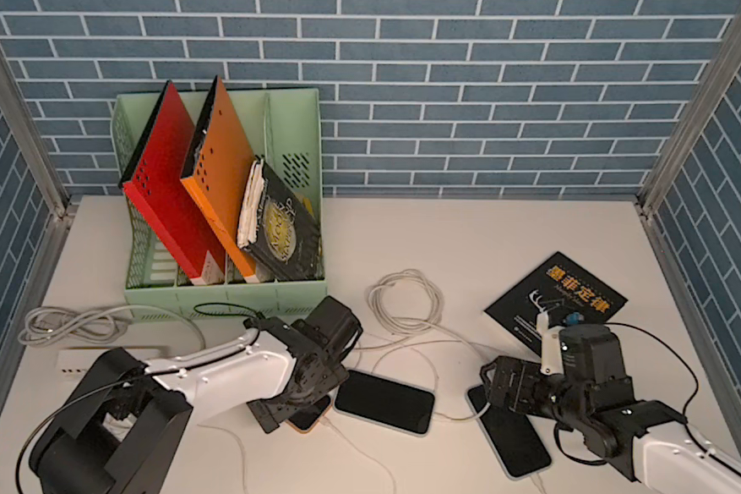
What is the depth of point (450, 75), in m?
1.055
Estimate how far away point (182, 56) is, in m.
1.027
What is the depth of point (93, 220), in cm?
123.6
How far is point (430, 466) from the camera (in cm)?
91.8
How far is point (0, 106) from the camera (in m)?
1.059
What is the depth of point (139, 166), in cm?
85.7
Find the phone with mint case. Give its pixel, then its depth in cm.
(398, 403), 95.1 cm
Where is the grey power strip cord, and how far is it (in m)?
(43, 324), 1.016 m
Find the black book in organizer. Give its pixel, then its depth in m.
(278, 226), 0.985 m
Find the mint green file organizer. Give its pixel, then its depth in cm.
(283, 128), 106.8 cm
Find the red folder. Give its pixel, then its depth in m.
(152, 175), 0.864 m
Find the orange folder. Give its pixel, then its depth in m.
(220, 162), 0.957 m
